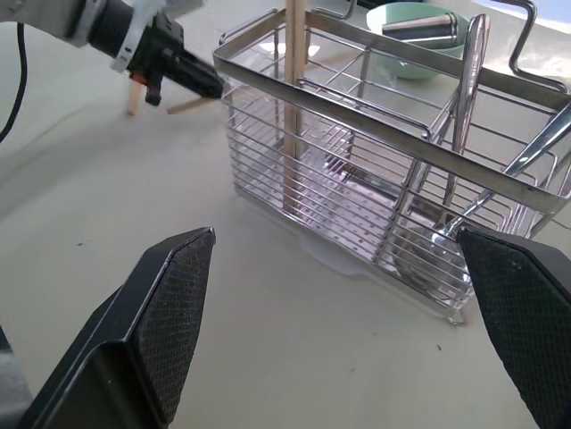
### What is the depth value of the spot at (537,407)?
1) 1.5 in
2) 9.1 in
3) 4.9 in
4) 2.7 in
4

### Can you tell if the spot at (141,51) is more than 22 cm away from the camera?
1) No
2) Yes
2

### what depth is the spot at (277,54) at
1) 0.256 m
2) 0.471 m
1

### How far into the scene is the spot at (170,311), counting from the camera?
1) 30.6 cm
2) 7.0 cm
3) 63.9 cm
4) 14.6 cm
2

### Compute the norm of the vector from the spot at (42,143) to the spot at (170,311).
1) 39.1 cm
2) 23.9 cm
1

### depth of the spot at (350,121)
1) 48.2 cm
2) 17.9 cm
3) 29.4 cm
2

